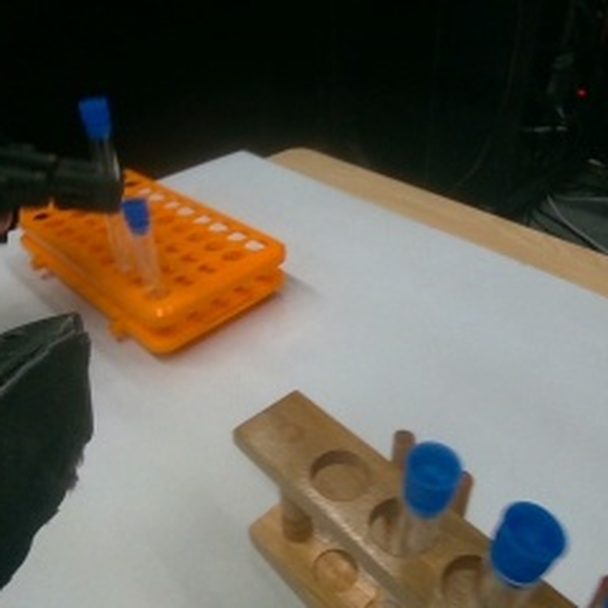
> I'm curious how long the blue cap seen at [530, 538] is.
2.1 cm
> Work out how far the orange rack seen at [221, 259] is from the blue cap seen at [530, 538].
30.4 cm
